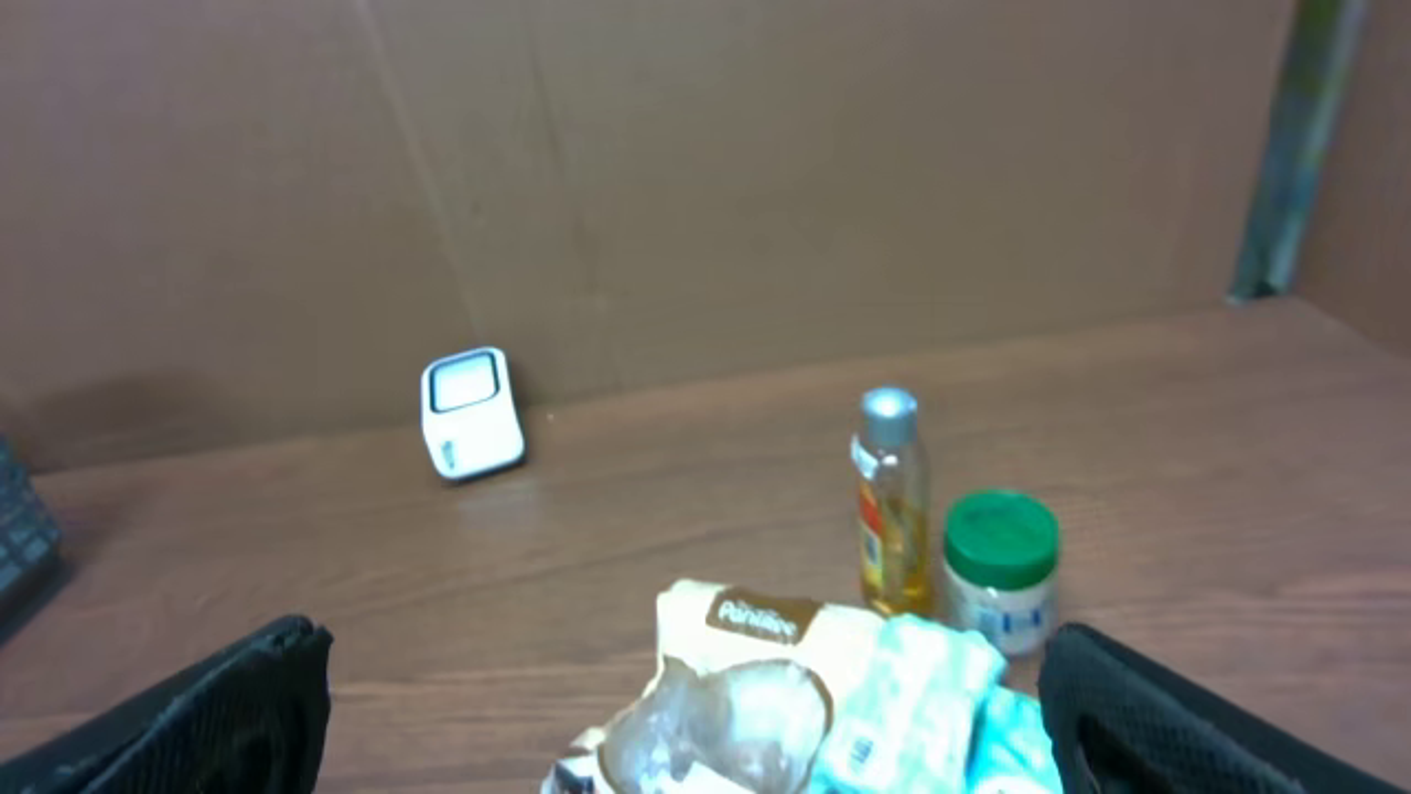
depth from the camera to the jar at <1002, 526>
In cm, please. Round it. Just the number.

43

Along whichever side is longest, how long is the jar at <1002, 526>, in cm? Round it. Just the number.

10

